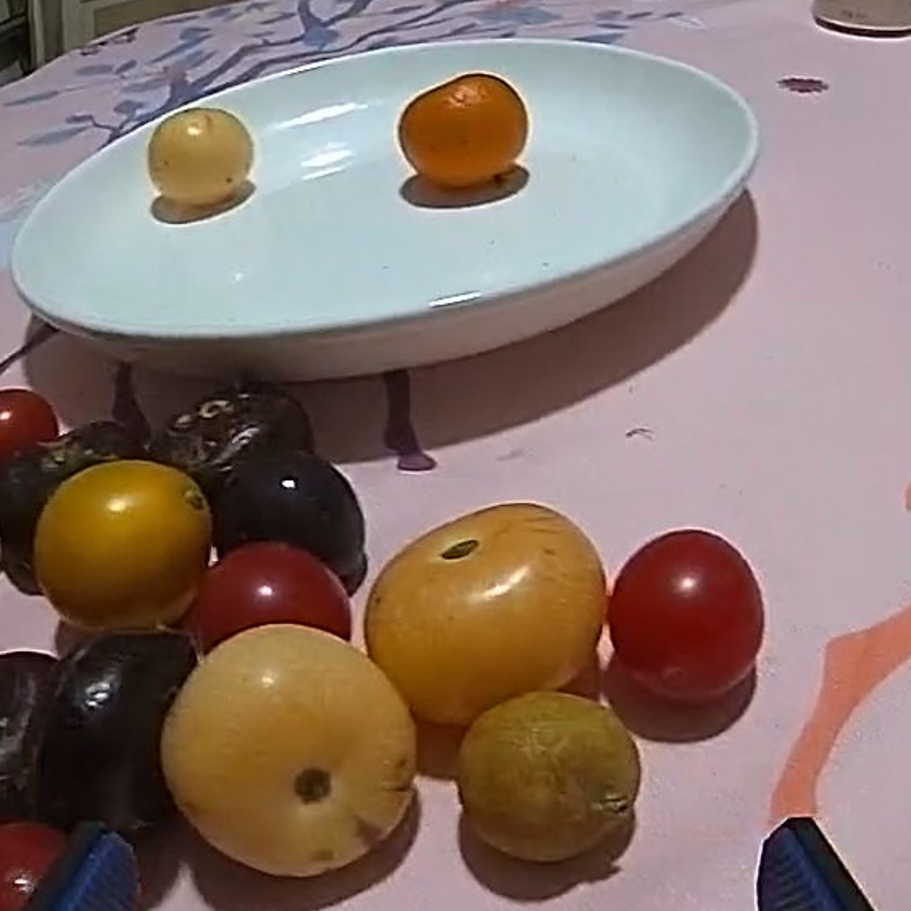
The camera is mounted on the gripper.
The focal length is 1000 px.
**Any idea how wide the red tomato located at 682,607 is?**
Roughly 2.7 centimetres

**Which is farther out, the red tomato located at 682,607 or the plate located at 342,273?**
The plate

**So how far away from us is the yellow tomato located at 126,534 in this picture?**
Roughly 19.1 centimetres

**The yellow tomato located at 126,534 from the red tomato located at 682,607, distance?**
Roughly 10.8 centimetres

